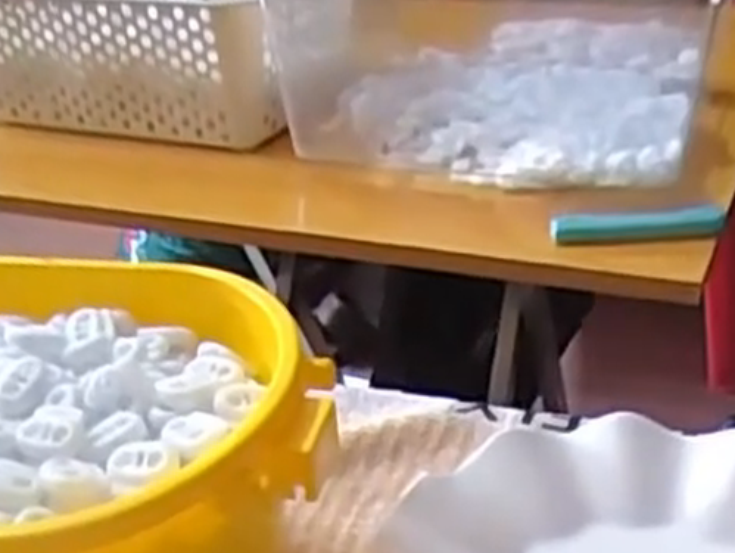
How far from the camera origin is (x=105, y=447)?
0.345 metres

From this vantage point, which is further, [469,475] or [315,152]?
[315,152]

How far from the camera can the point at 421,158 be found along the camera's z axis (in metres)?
0.811

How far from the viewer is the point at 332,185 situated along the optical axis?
0.774 metres

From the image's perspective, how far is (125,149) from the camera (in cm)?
87.8

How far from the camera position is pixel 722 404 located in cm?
150.9

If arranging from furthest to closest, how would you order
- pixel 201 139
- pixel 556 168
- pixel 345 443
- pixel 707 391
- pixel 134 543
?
1. pixel 707 391
2. pixel 201 139
3. pixel 556 168
4. pixel 345 443
5. pixel 134 543

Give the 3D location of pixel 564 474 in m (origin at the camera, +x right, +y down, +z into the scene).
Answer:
(0.077, 0.078, 0.447)

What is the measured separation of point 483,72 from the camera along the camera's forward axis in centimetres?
95.1

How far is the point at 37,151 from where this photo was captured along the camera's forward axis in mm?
871

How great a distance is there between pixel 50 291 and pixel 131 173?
41.2cm

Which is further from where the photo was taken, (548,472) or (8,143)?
(8,143)

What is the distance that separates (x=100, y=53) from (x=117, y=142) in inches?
2.82

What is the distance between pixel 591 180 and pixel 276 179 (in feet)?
0.687

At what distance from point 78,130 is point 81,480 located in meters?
0.619

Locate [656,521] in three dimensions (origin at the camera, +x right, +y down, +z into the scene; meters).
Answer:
(0.110, 0.094, 0.436)

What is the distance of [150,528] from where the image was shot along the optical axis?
30.3cm

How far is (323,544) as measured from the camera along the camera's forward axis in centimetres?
43.7

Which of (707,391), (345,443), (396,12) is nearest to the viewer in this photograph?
(345,443)

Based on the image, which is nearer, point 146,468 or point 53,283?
point 146,468

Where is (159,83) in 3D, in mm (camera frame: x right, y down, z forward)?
(-153, -142, 841)

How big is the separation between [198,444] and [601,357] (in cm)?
124.6

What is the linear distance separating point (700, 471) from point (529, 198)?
335 mm
